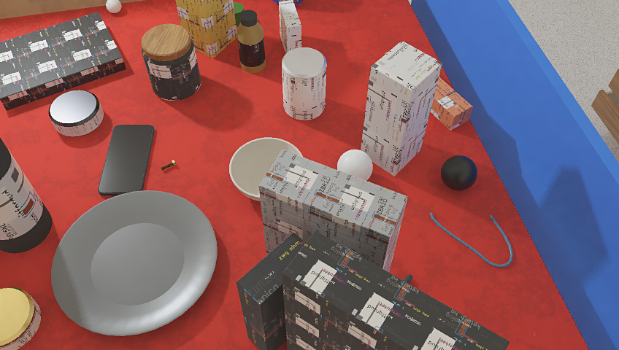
- The can at (76, 113) and the box at (330, 208): which one is nearer to the camera?
- That's the box.
- Given the book at (56, 60) and the surface at (349, 342), return the one closer to the camera.
- The surface at (349, 342) is nearer.
- Roughly how far is the can at (76, 113) from the surface at (349, 342) in the actual scene in m?
- Around 0.661 m.
- Could you check which is nearer to the camera, the surface at (3, 313) or the surface at (358, 154)?
- It's the surface at (3, 313).
- For the surface at (131, 330) and the surface at (119, 11), whose distance to the camera is larger?
- The more distant is the surface at (119, 11).
